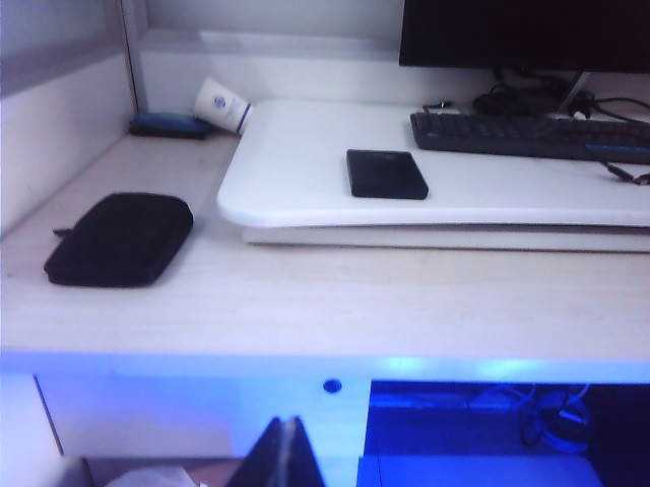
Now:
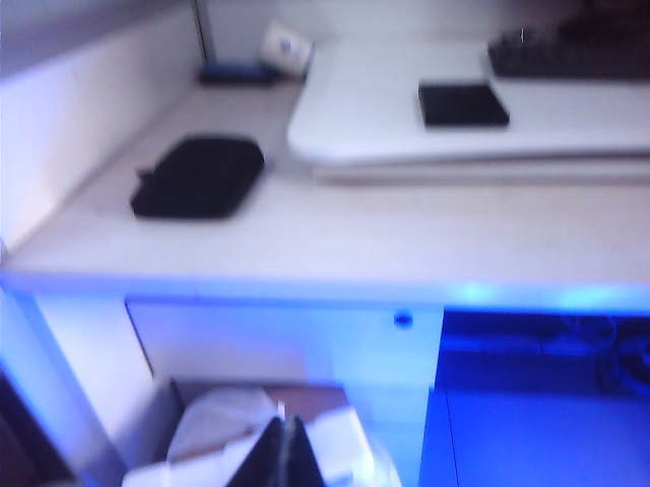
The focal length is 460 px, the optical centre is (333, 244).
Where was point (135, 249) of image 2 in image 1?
[43, 318]
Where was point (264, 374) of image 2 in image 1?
[186, 444]
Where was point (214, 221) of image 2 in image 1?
[136, 287]
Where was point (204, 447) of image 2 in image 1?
out of view
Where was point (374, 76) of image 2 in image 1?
[305, 140]
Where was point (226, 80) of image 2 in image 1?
[157, 134]
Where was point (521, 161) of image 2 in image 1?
[441, 230]
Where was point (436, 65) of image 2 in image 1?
[364, 132]
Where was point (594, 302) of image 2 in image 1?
[509, 369]
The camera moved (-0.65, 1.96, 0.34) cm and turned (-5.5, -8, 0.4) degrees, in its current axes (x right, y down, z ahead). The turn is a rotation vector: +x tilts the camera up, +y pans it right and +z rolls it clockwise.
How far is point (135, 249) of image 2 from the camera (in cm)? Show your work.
Match in image 1: (43, 318)
Lens distortion: small
Corrected for the turn = (43, 318) rotated by (5.5, 8, -0.4) degrees = (129, 271)
Parallax in y = 271 - 249 = 22 px
Pixels from centre = 271 - 244 = 27 px
Depth = (focal length · move down - pixels from centre · move ahead) / parallax = (460 · 1.96 - 27 · 0.34) / 22 = (901.6 - 9.18) / 22 = 892.42 / 22 = 40.6 cm
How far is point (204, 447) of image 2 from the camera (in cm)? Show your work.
Match in image 1: out of view, so can't triangulate
Depth ≈ 57.3 cm
